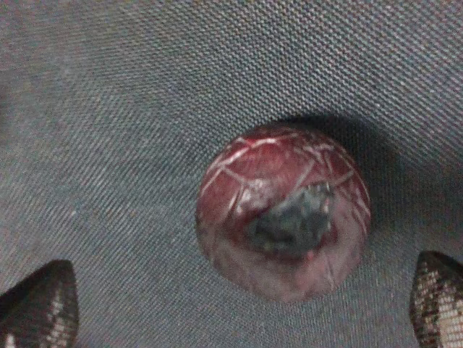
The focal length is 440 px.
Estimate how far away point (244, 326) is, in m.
0.21
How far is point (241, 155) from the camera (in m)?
0.14
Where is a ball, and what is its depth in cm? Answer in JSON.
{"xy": [284, 230], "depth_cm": 12.8}
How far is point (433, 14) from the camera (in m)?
0.15
